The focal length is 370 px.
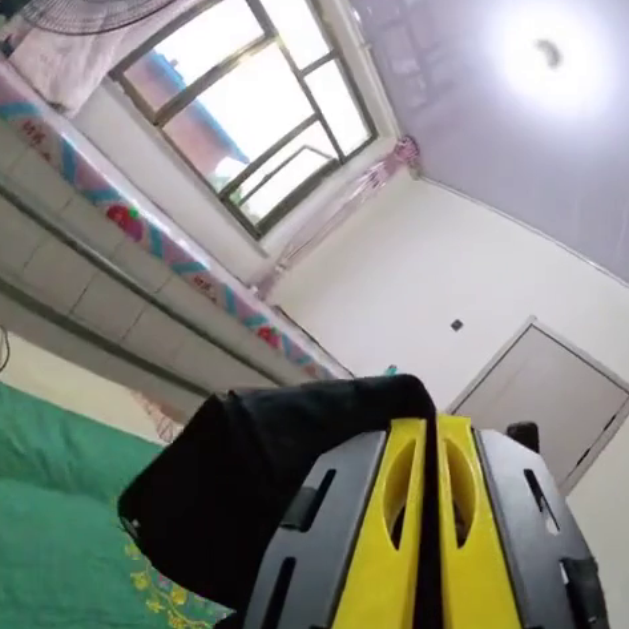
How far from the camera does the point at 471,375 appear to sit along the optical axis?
2.695 metres

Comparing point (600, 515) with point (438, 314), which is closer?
point (600, 515)

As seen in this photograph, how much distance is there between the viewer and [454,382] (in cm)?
274.2

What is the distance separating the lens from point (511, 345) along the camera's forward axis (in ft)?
8.702

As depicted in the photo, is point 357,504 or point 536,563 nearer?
point 536,563

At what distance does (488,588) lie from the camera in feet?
0.168

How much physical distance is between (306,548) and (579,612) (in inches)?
2.32

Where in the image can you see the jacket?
[242,476]

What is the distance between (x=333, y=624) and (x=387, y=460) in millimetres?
48

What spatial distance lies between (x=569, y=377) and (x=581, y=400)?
8.35 inches

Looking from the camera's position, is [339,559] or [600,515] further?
[600,515]

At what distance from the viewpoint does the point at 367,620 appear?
5.2 centimetres

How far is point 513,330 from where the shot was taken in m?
2.705

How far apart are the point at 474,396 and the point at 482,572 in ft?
9.325

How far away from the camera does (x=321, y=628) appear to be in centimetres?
5.3

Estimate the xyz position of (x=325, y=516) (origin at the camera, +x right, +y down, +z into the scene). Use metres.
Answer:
(0.000, 0.046, 0.078)

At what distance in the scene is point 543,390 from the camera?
2317 mm

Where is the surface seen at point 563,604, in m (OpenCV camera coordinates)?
(0.043, 0.052, 0.042)
